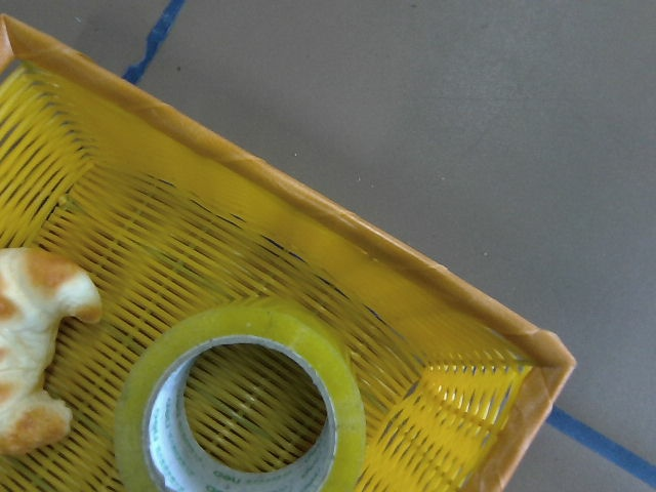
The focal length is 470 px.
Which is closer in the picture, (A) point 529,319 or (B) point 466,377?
(B) point 466,377

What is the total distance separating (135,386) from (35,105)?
0.459 ft

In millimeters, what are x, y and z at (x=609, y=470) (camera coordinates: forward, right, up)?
(251, 149, -121)

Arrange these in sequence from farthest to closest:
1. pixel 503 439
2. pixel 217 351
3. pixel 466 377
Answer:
pixel 217 351
pixel 466 377
pixel 503 439

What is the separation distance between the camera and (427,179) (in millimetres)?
262

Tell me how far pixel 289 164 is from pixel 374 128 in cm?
5.2

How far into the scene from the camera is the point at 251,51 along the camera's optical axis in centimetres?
27.0

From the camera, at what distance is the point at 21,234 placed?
0.253 metres

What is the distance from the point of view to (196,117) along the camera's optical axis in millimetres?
268

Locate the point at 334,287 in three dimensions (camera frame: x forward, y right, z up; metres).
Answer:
(0.252, 0.003, -0.023)

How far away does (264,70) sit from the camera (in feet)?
0.882

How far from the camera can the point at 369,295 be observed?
239 millimetres

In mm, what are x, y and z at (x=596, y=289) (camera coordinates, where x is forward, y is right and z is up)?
(256, 144, -24)

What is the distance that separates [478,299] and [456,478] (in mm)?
78

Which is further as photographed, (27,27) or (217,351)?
(217,351)

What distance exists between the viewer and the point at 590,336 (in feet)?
0.837

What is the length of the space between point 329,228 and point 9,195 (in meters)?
0.166

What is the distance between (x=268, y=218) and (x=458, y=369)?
0.117m

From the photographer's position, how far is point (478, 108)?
26.3 cm

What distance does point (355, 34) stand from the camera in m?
0.268

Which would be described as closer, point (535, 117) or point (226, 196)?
point (226, 196)

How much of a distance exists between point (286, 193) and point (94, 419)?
0.558 feet

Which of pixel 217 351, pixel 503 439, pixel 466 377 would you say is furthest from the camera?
pixel 217 351
